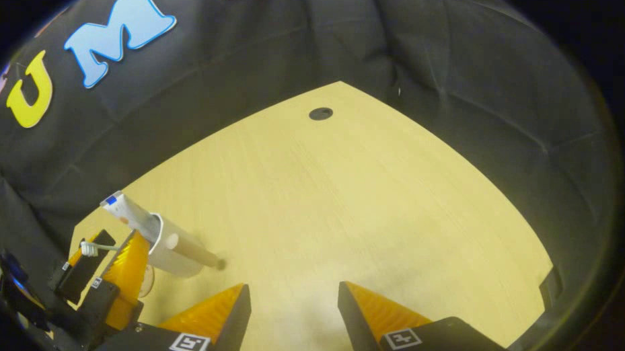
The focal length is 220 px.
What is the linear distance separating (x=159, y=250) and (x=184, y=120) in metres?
0.485

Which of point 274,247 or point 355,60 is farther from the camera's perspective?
point 355,60

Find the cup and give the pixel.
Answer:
(171, 252)

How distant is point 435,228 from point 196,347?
0.951 ft

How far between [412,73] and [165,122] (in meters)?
0.740

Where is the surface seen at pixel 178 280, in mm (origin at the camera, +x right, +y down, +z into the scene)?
(-217, 193, 263)

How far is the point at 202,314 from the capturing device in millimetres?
83

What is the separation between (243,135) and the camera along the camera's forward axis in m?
0.511

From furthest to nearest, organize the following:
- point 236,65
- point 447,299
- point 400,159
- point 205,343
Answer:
point 236,65 > point 400,159 > point 447,299 > point 205,343

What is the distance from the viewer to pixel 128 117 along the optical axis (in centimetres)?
44.3

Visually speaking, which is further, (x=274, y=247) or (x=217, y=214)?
(x=217, y=214)

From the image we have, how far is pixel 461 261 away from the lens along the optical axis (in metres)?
0.206

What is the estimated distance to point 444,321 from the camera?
0.066m

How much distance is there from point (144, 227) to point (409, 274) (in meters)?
0.345

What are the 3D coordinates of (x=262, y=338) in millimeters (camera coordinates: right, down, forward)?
(-57, 227, 188)

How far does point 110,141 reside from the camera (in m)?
0.449

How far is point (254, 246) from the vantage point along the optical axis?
0.950 ft

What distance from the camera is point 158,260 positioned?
0.686 ft
